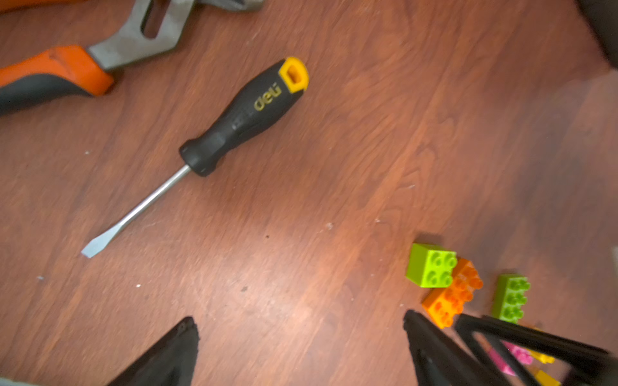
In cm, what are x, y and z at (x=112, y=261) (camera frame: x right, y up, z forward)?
(-12.3, -3.8, 13.8)

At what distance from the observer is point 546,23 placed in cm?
23.0

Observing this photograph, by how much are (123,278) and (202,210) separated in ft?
0.208

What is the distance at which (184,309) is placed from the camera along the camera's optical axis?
15.5 cm

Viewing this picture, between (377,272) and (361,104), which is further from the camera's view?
(377,272)

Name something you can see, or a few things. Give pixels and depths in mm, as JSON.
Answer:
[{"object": "black-handled screwdriver", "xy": [233, 123], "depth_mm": 128}]

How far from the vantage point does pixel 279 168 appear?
6.40 inches

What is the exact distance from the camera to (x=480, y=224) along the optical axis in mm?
235

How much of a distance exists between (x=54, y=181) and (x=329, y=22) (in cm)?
20.1

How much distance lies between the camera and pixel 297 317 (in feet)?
0.601

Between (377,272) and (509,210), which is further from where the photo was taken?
(509,210)

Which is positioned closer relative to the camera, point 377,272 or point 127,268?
point 127,268

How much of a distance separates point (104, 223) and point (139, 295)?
50 mm

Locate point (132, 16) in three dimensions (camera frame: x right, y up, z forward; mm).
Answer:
(-89, 87, 112)

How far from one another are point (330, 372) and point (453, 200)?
0.197m

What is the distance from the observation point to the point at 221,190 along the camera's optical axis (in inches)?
5.99

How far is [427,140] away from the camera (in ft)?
0.660

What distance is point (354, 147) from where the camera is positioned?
0.590 ft
